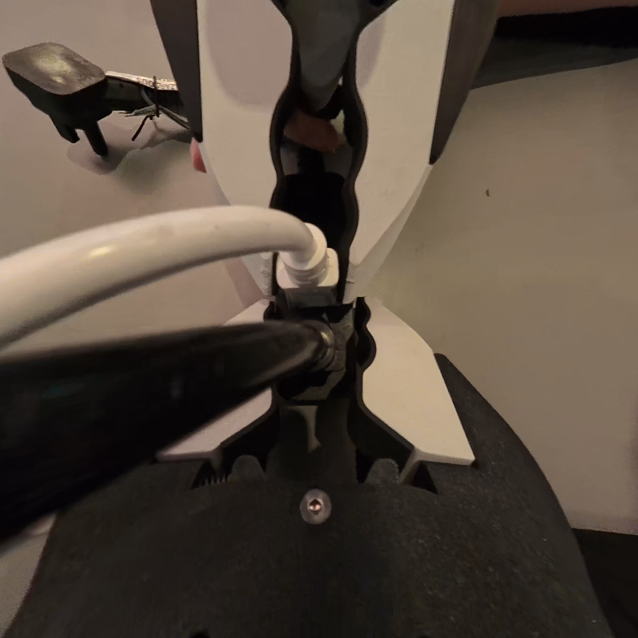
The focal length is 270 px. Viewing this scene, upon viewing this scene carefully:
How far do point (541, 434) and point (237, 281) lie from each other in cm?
18.7

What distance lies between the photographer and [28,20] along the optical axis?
0.19 metres

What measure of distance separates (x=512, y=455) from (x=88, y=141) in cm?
26.7

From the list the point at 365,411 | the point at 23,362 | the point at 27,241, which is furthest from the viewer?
the point at 27,241

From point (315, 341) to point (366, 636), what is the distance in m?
0.05

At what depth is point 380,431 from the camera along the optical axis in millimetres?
67

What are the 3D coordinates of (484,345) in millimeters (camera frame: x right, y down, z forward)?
(94, 15, 152)

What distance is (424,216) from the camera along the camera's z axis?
0.548 ft

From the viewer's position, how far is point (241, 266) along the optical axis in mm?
159

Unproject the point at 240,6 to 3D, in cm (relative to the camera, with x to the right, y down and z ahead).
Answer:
(-2.1, -8.4, 7.2)

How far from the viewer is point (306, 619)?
0.123 feet

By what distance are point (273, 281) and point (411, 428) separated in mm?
68

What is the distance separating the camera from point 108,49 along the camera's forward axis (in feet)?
0.61

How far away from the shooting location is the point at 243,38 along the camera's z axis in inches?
2.93

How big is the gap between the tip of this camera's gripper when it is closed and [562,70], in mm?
244

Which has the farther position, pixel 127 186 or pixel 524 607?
pixel 127 186

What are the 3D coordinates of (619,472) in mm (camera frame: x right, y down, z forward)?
(156, 80, 139)

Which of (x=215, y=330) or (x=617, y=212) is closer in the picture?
(x=215, y=330)

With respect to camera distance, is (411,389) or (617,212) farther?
(617,212)

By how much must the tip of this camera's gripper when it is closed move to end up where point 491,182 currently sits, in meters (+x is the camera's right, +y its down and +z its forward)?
(0.111, -0.079, 0.028)

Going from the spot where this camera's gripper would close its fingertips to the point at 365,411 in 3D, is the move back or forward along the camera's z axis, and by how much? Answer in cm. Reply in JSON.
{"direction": "back", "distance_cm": 7.3}

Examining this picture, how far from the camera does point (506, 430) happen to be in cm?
6.8

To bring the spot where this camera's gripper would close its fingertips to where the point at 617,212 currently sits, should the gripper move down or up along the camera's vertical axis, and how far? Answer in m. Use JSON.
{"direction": "up", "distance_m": 0.059}

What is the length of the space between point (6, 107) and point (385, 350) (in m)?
0.29

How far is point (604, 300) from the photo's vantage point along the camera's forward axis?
0.516 ft

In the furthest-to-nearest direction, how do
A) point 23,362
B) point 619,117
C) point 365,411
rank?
point 619,117
point 365,411
point 23,362

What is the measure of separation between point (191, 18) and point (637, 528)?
0.28m
